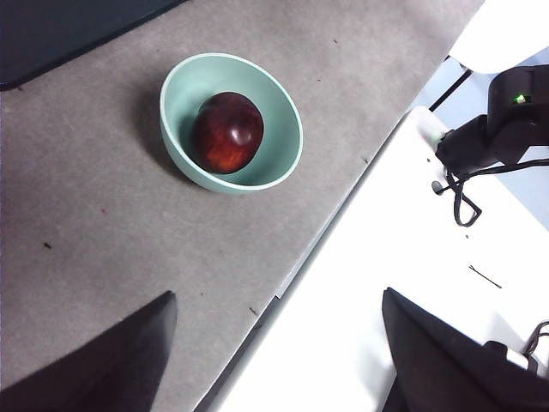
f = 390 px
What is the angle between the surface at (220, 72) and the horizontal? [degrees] approximately 75°
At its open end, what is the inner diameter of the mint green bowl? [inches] approximately 4.4 inches
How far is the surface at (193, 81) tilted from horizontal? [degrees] approximately 72°
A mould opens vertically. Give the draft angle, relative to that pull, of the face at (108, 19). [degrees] approximately 89°
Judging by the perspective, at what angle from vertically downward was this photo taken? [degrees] approximately 34°
